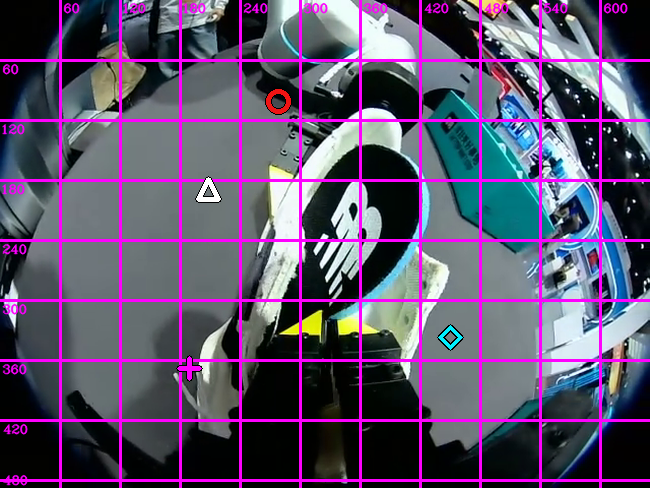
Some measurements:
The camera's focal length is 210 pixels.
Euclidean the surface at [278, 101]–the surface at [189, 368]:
14.8 in
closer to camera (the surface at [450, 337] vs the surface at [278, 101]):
The surface at [450, 337]
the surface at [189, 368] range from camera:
4.3 in
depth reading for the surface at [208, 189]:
7.3 in
